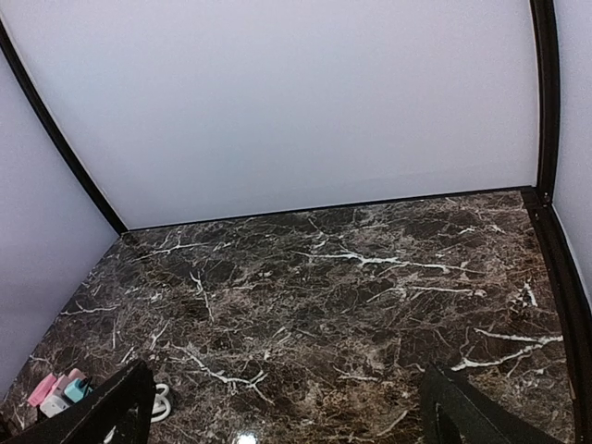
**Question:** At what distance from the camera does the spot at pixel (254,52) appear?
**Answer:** 0.500 metres from the camera.

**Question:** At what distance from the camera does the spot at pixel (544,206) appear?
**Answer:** 0.424 metres from the camera.

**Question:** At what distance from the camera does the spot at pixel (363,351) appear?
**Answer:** 0.368 metres from the camera.

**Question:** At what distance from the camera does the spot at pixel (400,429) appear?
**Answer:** 0.273 metres from the camera.

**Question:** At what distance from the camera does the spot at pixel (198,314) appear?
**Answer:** 0.533 metres from the camera.

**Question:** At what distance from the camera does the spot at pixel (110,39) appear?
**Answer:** 0.549 metres from the camera.

